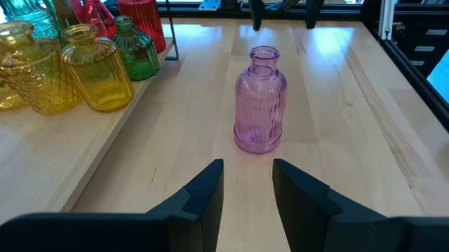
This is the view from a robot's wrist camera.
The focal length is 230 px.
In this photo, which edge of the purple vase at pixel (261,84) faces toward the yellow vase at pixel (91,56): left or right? Left.
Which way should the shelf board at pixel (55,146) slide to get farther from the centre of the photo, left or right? Left.
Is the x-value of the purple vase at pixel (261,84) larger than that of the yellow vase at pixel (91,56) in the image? Yes.
